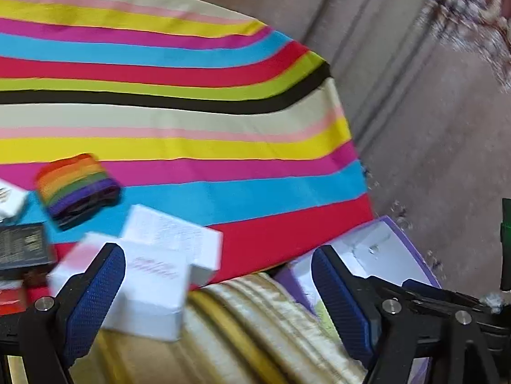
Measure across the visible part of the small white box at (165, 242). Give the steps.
Actual size ≈ 8.5 cm
Endpoints: (123, 228), (219, 262)
Size in pixels = √((219 − 123)² + (262 − 228)²) = 102 px
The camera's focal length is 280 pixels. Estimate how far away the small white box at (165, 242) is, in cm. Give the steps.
Depth = focal length × actual size / size in pixels = 280 × 8.5 / 102 = 23.3 cm
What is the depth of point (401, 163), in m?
0.935
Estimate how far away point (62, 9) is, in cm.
45.4
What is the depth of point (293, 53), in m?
0.588
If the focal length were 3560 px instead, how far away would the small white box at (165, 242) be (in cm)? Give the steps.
Depth = focal length × actual size / size in pixels = 3560 × 8.5 / 102 = 296.7 cm
